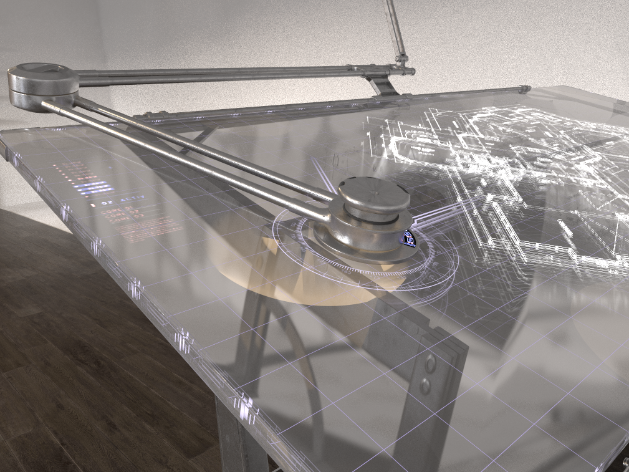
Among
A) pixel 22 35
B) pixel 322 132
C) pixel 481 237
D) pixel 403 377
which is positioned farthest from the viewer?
pixel 22 35

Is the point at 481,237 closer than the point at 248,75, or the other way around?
the point at 481,237

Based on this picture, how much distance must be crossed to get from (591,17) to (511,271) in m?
2.60

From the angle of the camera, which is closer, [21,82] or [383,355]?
[383,355]

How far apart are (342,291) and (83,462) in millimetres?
1284

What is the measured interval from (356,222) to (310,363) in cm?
23

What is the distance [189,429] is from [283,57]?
353cm

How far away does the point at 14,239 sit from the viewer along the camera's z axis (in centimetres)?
462

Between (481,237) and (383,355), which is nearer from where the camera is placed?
(383,355)

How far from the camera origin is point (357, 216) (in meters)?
0.69

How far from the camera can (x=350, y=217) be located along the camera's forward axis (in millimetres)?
686

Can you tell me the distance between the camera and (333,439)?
1.39 ft

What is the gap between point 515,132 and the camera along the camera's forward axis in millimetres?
1367

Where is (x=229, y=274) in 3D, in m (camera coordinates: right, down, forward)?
(-0.09, 0.04, 0.60)

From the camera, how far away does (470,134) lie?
1287 millimetres

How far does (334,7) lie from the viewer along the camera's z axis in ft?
13.1

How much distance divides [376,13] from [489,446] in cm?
370

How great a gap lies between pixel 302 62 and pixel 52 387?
10.4ft

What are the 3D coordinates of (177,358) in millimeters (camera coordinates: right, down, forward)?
(-524, 468, 2139)

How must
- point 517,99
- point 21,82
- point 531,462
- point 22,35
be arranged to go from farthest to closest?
point 22,35
point 517,99
point 21,82
point 531,462

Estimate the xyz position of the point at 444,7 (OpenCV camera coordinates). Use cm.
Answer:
(80, -141, 332)

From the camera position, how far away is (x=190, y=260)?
618 millimetres

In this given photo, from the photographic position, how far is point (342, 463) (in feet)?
1.33
